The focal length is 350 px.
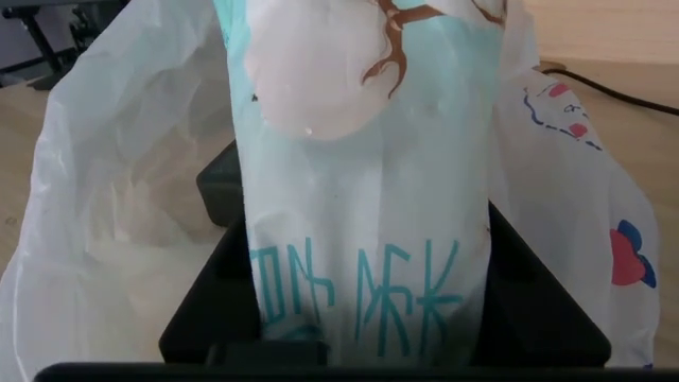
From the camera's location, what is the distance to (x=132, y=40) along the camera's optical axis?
0.179 m

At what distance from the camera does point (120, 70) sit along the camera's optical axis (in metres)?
0.181

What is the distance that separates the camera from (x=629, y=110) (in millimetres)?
269

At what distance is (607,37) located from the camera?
35.9 centimetres

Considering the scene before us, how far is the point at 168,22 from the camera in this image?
0.184 m

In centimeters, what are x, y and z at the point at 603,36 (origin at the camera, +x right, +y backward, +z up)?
(27.8, -36.1, 16.3)

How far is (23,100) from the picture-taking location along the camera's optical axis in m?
0.523

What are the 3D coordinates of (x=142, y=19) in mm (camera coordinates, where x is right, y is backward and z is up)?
(-99, -176, 88)

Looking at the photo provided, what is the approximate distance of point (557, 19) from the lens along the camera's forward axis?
379mm

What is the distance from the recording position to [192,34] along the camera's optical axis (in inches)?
7.68

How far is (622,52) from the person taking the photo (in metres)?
0.357
